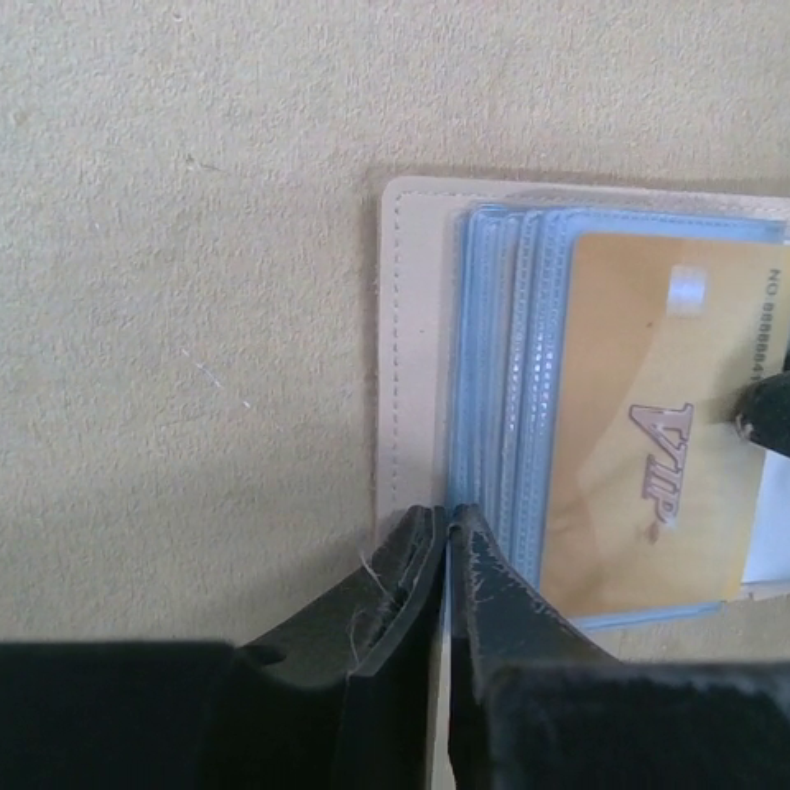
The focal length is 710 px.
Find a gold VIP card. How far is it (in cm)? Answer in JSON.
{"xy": [680, 311], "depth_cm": 14.7}
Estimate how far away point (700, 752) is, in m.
0.030
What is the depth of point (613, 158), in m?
0.156
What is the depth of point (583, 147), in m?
0.153
